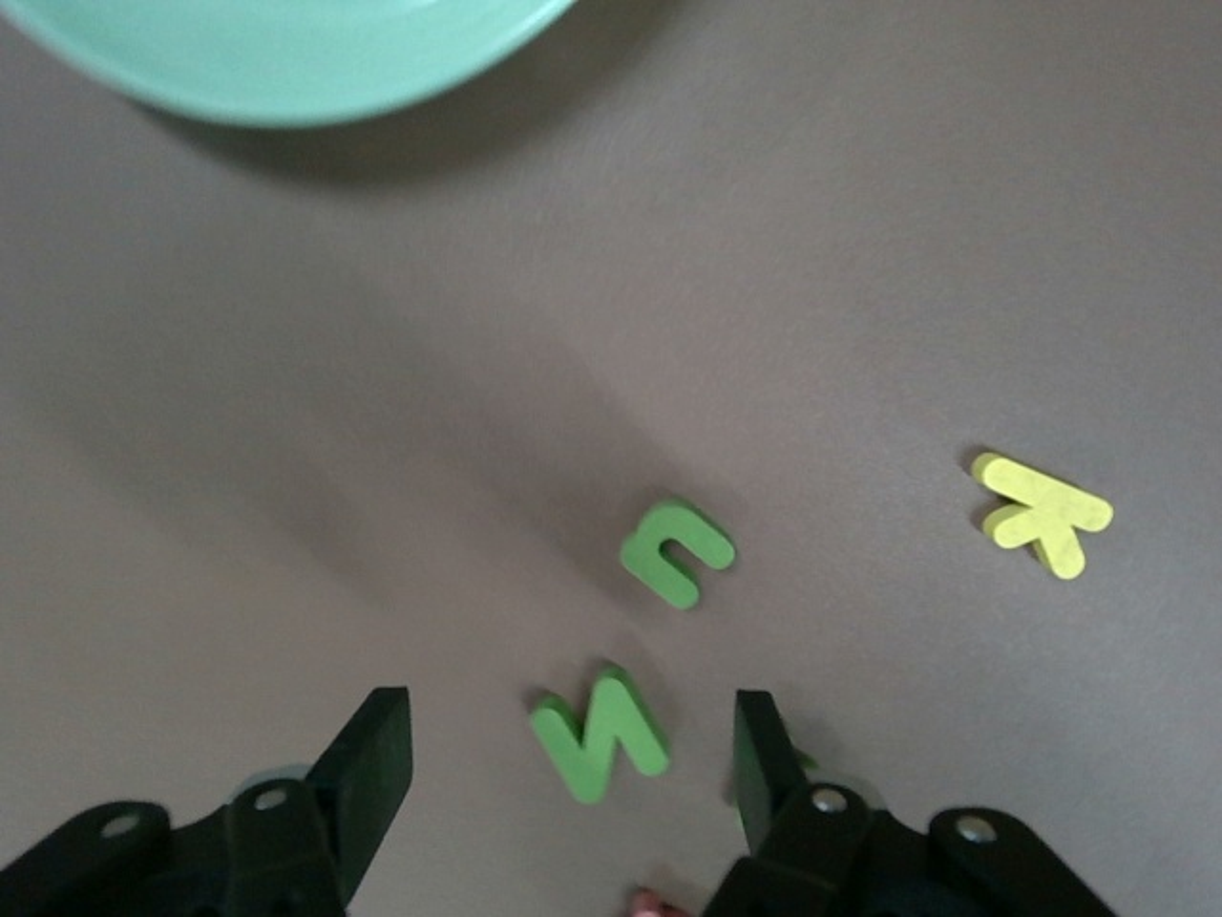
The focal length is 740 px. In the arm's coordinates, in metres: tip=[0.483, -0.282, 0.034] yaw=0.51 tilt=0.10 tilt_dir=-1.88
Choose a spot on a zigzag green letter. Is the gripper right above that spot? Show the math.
Zigzag green letter: at (598, 728)
Where the gripper would land: (592, 661)
Offset right in the picture: about 0.002 m
Offset up in the picture: about -0.018 m
Picture right, in the arm's axes = (cos(yaw), sin(yaw)) = (cos(0.51), sin(0.51)) = (0.873, 0.488)
Picture up, in the arm's axes = (-sin(yaw), cos(yaw)) = (-0.488, 0.873)
Move = offset right * picture right + offset up * picture up = 0.002 * (0.873, 0.488) + (-0.018) * (-0.488, 0.873) = (0.011, -0.015) m
Goal = tip + move = (0.483, -0.282) + (0.011, -0.015) = (0.494, -0.297) m
Length of the move = sqrt(0.011^2 + (-0.015)^2) = 0.019 m
Lined up (within 0.02 m)? 0.019 < 0.02, so yes
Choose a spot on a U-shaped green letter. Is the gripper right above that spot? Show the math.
U-shaped green letter: at (661, 522)
Where the gripper would land: (592, 661)
Offset right in the picture: about 0.021 m
Offset up in the picture: about 0.041 m
Picture right, in the arm's axes = (cos(yaw), sin(yaw)) = (cos(0.51), sin(0.51)) = (0.873, 0.488)
Picture up, in the arm's axes = (-sin(yaw), cos(yaw)) = (-0.488, 0.873)
Move = offset right * picture right + offset up * picture up = 0.021 * (0.873, 0.488) + 0.041 * (-0.488, 0.873) = (-0.002, 0.046) m
Goal = tip + move = (0.483, -0.282) + (-0.002, 0.046) = (0.481, -0.236) m
Length of the move = sqrt((-0.002)^2 + 0.046^2) = 0.046 m
Lined up (within 0.02 m)? 0.046 >= 0.02, so no
